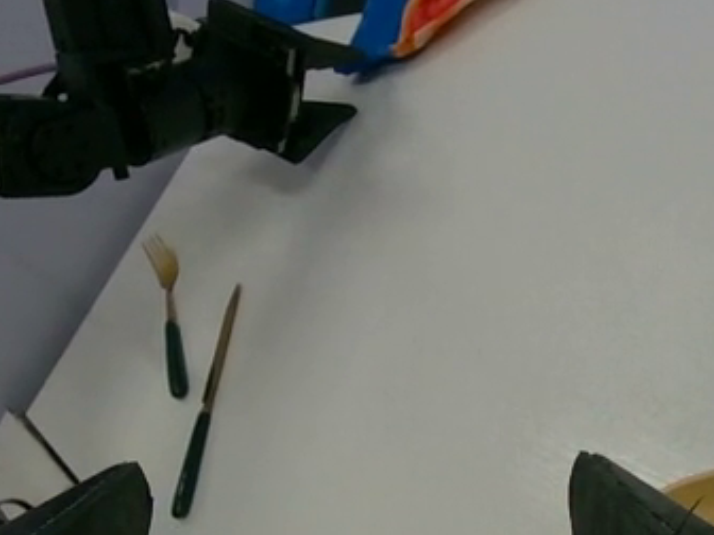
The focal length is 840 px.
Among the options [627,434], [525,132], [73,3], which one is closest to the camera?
[627,434]

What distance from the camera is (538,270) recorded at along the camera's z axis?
484 millimetres

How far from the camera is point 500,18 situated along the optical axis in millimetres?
625

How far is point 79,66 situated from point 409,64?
0.855 feet

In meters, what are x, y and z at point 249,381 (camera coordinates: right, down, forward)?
(-0.078, 0.084, 0.614)

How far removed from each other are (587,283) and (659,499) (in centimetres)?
35.6

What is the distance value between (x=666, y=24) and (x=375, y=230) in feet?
0.747

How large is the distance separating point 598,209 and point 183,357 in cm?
36.2

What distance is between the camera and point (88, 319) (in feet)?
2.721

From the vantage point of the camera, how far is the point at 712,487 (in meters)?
0.339

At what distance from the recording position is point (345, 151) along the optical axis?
674 millimetres

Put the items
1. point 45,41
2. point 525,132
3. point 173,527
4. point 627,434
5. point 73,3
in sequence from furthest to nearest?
1. point 45,41
2. point 173,527
3. point 525,132
4. point 73,3
5. point 627,434

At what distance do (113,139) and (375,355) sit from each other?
0.214 meters

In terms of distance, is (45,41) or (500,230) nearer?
(500,230)

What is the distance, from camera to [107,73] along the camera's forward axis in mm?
530

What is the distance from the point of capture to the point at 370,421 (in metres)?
0.513

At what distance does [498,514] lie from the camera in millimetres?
420

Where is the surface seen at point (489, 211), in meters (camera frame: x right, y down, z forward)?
(0.084, -0.035, 0.535)

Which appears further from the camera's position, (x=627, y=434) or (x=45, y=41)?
(x=45, y=41)

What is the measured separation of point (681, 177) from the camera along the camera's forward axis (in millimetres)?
450

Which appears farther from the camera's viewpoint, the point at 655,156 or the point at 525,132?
the point at 525,132

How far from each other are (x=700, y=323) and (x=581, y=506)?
0.960 ft

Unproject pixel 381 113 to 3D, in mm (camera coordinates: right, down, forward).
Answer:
(20, -118, 668)
